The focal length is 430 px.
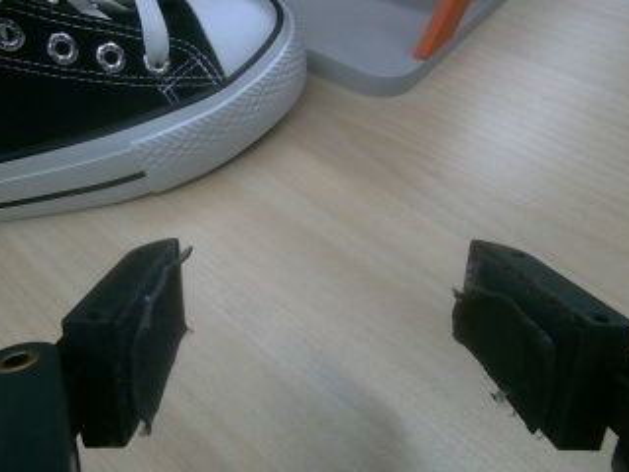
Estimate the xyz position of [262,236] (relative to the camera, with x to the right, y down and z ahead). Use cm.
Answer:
(-2.1, 0.0, 17.3)

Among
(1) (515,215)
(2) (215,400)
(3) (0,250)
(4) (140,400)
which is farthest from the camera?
(1) (515,215)

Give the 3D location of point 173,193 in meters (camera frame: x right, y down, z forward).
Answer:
(-0.062, -0.019, 0.184)

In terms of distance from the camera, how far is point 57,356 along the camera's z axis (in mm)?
58

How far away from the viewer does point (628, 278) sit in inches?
6.74

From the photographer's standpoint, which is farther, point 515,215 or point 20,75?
point 515,215

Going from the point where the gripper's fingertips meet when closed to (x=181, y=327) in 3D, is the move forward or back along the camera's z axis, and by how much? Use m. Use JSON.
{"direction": "back", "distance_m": 0.022}

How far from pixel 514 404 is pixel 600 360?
2.0cm

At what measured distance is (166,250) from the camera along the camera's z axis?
85 millimetres

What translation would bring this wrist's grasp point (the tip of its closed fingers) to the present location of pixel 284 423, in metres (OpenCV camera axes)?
(-0.010, 0.051, 0.018)

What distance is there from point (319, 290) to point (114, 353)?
10.4 centimetres

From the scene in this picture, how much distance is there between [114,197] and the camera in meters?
0.172

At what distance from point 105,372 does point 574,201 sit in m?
0.200

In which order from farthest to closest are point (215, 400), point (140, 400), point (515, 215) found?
point (515, 215) > point (215, 400) > point (140, 400)

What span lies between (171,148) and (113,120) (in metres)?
0.024

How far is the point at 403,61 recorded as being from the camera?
9.36 inches

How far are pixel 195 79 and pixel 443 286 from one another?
124 millimetres

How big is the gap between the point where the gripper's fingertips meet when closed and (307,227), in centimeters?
6.5

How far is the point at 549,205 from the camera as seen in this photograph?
192 mm

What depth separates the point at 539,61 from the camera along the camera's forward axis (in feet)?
0.859

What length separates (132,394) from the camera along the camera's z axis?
0.064 meters

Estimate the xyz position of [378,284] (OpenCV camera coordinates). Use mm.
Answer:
(24, 18, 163)

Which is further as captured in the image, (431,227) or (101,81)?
(431,227)

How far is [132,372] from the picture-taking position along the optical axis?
6.4cm

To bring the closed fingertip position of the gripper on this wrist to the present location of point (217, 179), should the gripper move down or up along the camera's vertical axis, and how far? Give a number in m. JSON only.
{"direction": "up", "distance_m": 0.032}

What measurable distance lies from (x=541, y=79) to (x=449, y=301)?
6.48 inches
